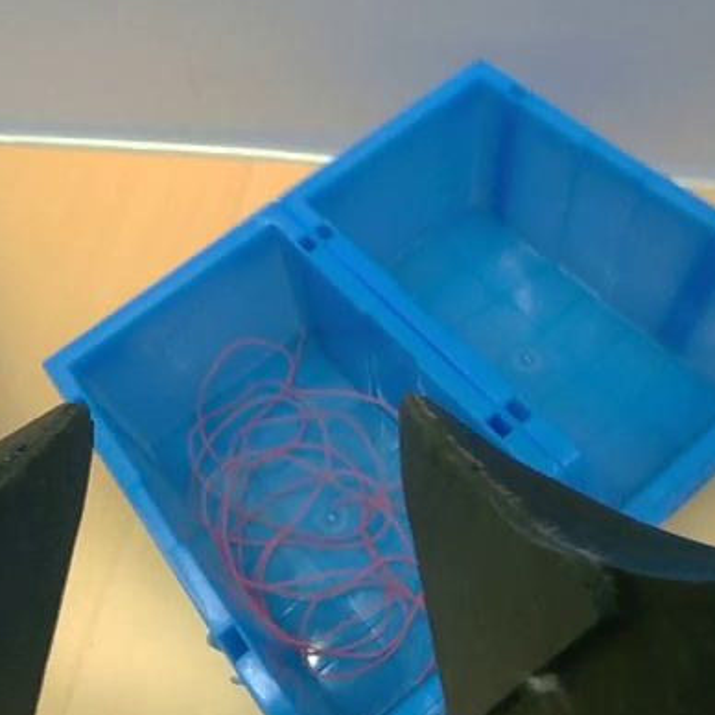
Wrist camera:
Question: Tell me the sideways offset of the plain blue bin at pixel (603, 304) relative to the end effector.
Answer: 20.8 cm right

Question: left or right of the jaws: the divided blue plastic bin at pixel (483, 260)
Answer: right

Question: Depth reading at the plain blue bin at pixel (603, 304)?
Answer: 43.8 cm

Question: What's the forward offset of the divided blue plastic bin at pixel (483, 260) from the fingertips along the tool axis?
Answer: 25.0 cm

